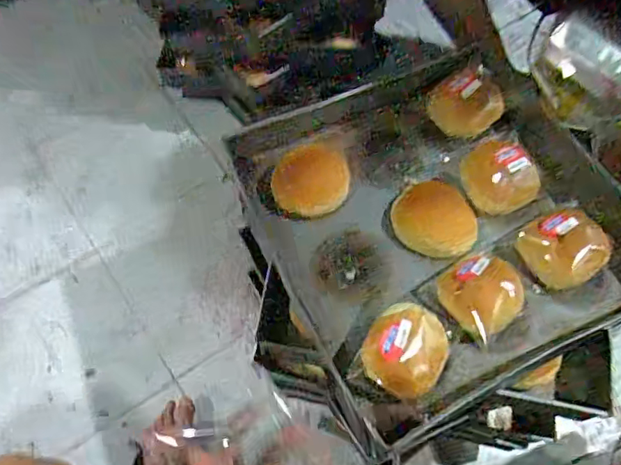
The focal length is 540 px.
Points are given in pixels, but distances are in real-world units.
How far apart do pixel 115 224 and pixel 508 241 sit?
805mm

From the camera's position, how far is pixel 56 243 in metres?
1.10

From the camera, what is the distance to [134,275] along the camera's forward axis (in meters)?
1.07

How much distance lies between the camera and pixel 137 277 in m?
1.07

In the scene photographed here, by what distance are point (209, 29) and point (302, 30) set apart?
21.9 cm

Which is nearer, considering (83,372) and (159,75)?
(83,372)

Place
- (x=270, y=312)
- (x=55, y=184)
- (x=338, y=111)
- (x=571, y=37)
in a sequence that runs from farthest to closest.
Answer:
1. (x=55, y=184)
2. (x=571, y=37)
3. (x=338, y=111)
4. (x=270, y=312)

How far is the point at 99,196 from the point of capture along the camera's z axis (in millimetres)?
1174

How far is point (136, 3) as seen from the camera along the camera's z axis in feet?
4.07

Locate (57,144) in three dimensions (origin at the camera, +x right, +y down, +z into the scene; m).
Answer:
(-0.589, -0.205, 1.251)

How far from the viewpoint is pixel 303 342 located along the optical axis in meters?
0.63

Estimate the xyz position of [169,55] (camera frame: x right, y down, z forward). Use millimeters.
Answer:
(-329, -413, 1253)

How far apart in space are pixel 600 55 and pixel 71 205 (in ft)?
3.49

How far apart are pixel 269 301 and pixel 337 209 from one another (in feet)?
0.48

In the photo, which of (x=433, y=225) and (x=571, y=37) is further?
(x=571, y=37)

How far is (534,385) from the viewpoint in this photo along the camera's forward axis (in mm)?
637

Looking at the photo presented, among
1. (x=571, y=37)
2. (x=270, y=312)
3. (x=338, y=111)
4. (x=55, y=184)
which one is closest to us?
(x=270, y=312)

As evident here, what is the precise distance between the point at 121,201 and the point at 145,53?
36.8 centimetres

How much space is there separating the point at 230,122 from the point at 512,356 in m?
0.82

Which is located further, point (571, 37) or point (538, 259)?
point (571, 37)

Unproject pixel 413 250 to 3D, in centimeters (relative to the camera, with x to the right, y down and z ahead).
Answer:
(13.0, 2.3, 67.9)

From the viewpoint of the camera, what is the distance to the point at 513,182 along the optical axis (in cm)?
68.3

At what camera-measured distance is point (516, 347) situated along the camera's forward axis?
0.64 metres
